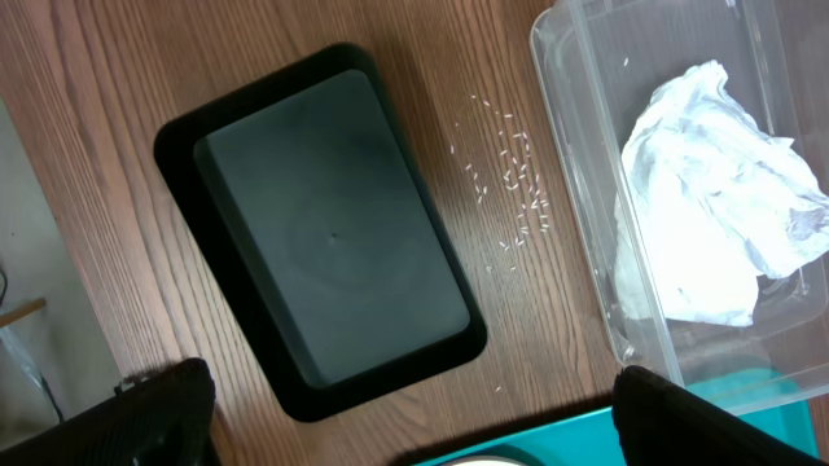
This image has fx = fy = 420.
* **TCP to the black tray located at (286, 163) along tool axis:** 11.1 in
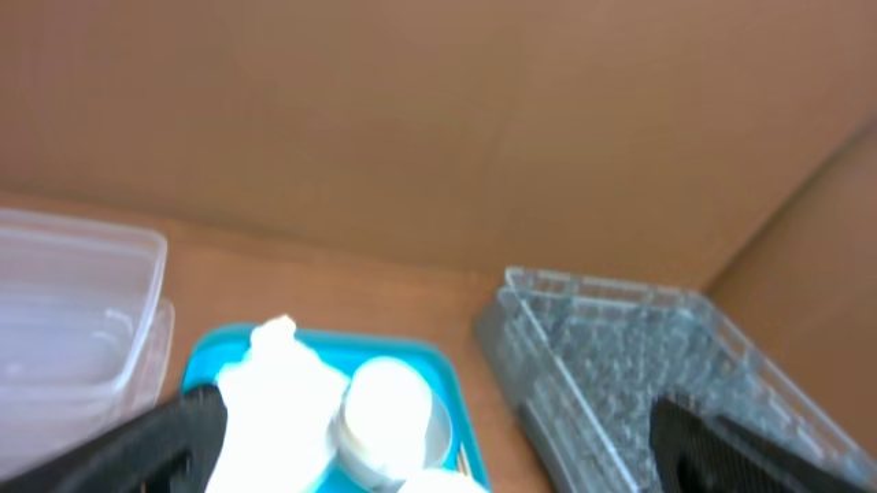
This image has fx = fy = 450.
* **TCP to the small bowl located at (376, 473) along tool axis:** 7.9 in
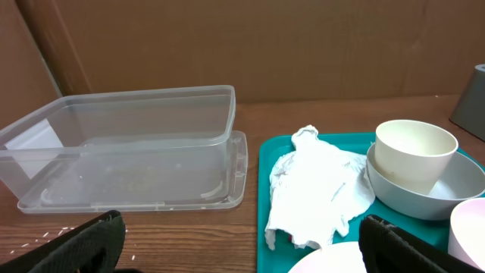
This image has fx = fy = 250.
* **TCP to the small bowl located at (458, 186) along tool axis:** 6.7 in
